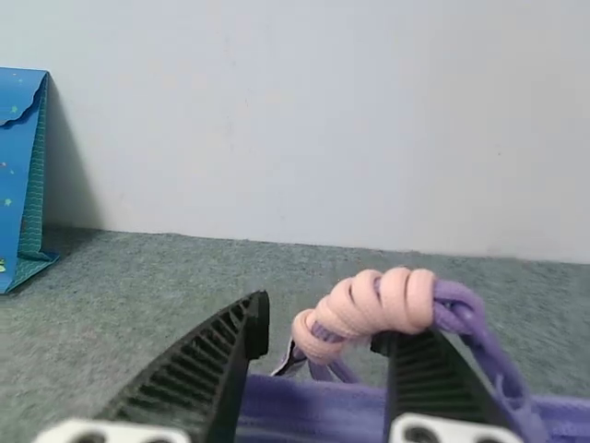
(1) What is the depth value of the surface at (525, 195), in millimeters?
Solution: 436 millimeters.
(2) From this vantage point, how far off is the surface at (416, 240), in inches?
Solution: 19.4 inches.
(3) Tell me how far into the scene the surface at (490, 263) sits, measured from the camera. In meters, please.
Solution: 0.459 meters.
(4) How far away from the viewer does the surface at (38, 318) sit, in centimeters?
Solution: 45.3 centimeters.
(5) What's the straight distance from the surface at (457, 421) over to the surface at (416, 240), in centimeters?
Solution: 43.0 centimeters.
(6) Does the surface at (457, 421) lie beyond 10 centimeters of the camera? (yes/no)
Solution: No.
